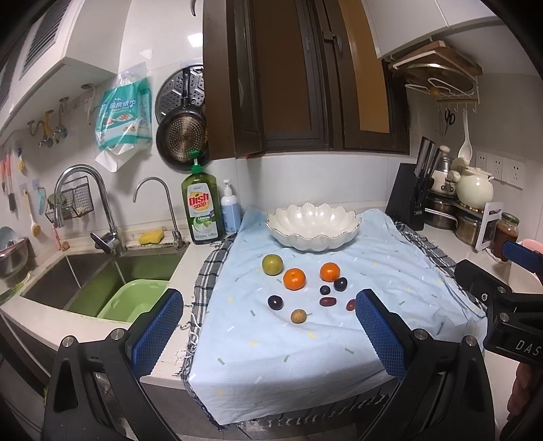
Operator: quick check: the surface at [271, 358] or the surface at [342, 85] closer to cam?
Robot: The surface at [271, 358]
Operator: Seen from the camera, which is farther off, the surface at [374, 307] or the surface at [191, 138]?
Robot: The surface at [191, 138]
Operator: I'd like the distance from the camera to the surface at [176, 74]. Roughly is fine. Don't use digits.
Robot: Five hundred seventeen millimetres
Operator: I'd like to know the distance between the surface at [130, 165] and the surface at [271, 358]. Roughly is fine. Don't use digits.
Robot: Seven hundred seventy-three millimetres
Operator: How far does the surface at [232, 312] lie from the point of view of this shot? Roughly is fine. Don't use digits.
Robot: Three hundred sixty-two millimetres
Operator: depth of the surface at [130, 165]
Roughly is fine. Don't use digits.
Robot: Six hundred thirty-three millimetres
